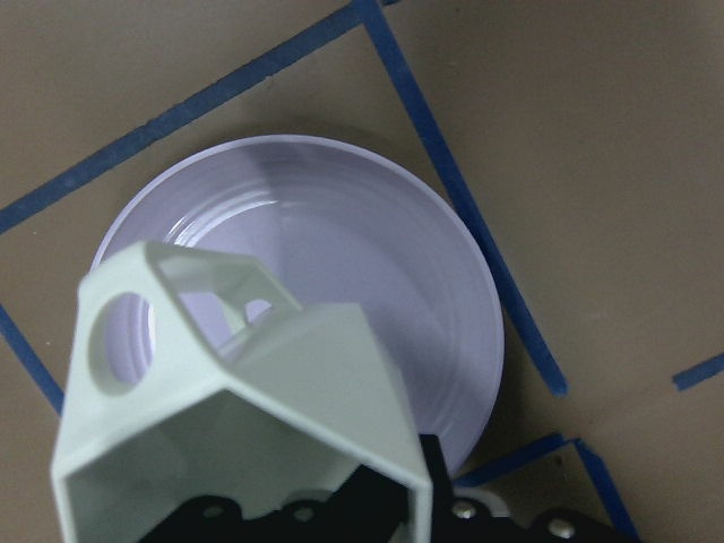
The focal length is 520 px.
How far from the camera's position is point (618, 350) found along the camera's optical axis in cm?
27.2

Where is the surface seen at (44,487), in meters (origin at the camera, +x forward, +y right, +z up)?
(0.293, -0.181, -0.122)

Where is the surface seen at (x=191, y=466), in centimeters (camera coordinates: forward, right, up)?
(16.0, -5.3, -6.0)

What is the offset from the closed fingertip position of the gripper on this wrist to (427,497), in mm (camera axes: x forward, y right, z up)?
(-35, 3, 4)

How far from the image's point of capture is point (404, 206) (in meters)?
0.24

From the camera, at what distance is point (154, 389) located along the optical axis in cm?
13.8

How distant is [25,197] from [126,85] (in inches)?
2.99

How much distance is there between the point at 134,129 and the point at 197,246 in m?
0.06

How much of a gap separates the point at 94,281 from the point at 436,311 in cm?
15.3

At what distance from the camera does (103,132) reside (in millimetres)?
250

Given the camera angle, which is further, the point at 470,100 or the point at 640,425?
the point at 640,425

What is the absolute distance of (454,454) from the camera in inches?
10.25

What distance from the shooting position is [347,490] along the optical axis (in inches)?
4.79

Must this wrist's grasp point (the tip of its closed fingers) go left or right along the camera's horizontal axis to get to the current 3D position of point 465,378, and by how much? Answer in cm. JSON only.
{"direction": "right", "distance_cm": 3.7}

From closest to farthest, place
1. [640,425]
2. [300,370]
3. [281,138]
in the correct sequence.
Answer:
[300,370] → [281,138] → [640,425]

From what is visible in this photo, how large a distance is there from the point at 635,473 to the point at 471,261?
15.8 cm

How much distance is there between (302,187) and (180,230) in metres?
0.06

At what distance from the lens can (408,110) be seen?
24.6 centimetres

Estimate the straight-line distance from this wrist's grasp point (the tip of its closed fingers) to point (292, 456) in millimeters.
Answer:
44

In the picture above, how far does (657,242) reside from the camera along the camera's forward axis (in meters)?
0.26

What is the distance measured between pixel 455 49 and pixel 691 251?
0.505 feet

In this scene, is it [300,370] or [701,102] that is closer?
[300,370]

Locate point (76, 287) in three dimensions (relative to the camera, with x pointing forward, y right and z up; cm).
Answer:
(26.7, -14.9, -0.9)

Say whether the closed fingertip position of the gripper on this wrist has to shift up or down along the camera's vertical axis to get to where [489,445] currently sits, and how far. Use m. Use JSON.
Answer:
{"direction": "down", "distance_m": 0.036}

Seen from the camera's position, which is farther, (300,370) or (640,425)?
(640,425)

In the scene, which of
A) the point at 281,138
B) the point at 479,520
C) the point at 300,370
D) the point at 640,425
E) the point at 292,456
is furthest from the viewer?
the point at 640,425

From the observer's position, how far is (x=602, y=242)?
260mm
